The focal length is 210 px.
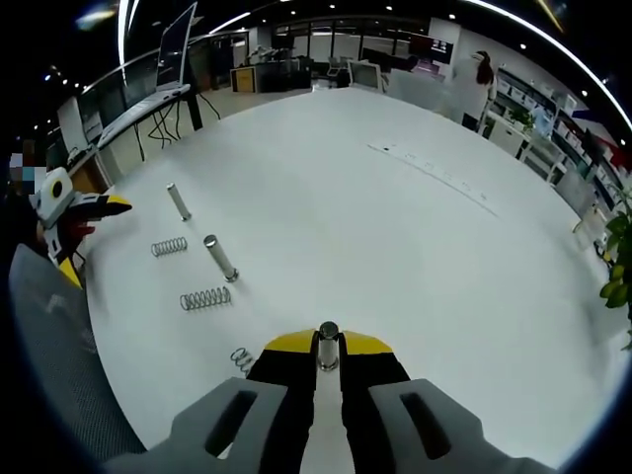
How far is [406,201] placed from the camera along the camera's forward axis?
279 millimetres

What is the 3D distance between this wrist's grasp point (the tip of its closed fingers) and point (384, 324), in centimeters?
7.0

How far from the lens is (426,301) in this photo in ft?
0.610

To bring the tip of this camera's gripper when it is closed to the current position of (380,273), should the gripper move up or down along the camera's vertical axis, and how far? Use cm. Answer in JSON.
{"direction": "up", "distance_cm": 2.9}

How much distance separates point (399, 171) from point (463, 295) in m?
0.233

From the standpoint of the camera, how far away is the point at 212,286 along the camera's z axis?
0.610 ft

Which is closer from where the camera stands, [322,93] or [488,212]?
[488,212]

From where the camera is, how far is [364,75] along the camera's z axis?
1620 mm

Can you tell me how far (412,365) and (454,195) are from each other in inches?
11.24

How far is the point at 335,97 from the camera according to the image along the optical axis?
66.7 centimetres

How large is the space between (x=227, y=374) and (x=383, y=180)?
0.323 metres

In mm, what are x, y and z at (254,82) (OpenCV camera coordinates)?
(-1584, -3578, 3527)

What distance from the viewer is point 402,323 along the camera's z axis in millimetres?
173

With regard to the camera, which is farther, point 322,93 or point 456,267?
point 322,93

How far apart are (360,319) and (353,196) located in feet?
0.552

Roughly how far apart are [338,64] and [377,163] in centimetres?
560.5

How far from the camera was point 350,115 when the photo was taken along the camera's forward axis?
0.518 meters

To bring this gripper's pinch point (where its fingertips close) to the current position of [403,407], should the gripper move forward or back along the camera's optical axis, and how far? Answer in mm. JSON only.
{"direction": "back", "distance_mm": 81}

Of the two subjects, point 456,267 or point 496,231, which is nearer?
point 456,267

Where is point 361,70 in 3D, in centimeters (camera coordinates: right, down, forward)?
(38.6, -175.0, 159.8)

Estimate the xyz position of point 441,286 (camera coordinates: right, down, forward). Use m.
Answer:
(0.127, 0.050, 0.197)

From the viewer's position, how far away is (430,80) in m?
0.755

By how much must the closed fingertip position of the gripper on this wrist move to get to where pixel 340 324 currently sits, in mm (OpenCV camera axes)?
(10, 11, 46)

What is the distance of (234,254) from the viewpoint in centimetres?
21.2

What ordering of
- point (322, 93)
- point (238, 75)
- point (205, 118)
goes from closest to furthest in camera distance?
point (322, 93) < point (205, 118) < point (238, 75)

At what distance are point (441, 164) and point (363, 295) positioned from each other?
0.350 meters

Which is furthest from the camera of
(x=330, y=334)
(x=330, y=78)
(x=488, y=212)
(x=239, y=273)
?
(x=330, y=78)
